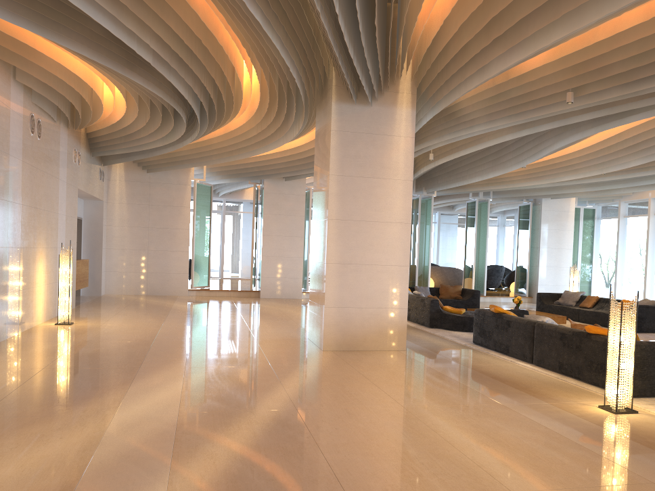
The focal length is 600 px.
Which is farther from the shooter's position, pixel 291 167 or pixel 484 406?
pixel 291 167

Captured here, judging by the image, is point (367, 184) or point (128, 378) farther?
point (367, 184)

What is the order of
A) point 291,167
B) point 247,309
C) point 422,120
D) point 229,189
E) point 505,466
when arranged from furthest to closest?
point 229,189
point 291,167
point 247,309
point 422,120
point 505,466

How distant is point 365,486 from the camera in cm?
351

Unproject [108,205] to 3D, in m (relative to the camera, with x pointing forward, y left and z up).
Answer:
(17.34, 6.18, 1.11)

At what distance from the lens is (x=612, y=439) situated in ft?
15.1

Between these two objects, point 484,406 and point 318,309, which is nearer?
point 484,406

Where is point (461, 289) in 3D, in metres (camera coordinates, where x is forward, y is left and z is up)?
(16.09, -3.62, -1.18)

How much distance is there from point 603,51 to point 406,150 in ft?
9.43

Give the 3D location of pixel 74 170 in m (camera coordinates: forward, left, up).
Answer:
(12.90, 5.30, 1.57)

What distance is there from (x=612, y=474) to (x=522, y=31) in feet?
14.0

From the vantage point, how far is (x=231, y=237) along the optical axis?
25.3m

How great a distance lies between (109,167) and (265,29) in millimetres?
12705

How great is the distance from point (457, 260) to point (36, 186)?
2042 cm

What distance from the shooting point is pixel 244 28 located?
6581mm

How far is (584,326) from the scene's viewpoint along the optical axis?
6738 mm

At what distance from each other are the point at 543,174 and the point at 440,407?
1168cm

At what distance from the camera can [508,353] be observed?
8.42m

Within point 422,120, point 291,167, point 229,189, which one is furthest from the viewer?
point 229,189

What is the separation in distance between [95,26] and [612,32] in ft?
18.8

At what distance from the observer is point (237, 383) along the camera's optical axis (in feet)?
20.3

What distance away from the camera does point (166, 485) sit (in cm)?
346

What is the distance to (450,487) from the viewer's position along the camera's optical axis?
3524 millimetres
